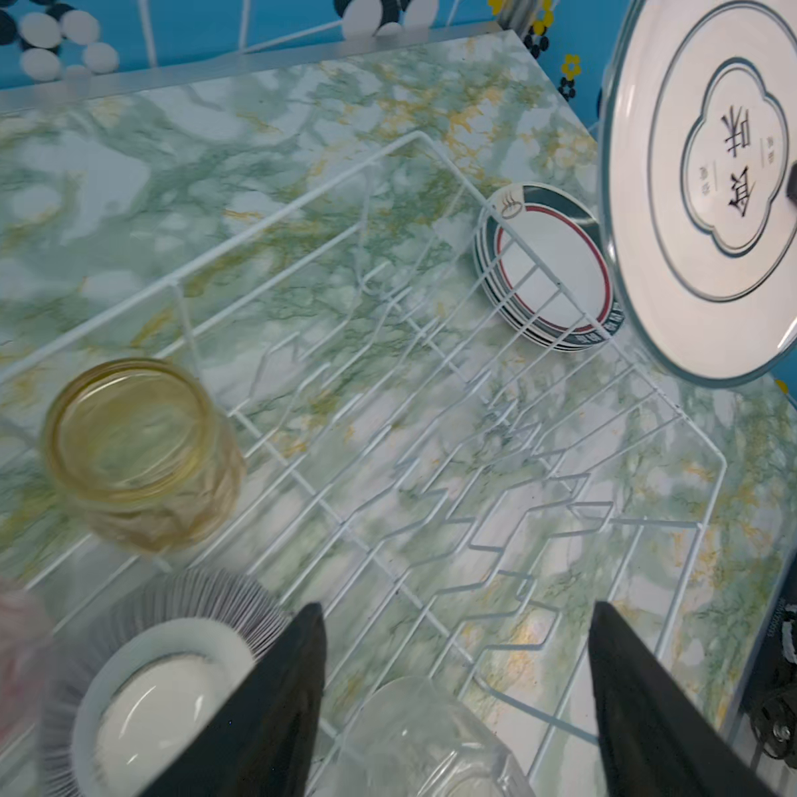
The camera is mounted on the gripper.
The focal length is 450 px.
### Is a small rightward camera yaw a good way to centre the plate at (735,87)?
yes

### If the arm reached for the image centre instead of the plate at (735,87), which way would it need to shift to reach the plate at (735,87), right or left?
right

